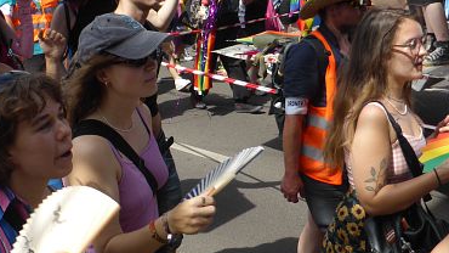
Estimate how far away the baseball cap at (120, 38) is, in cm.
187.1
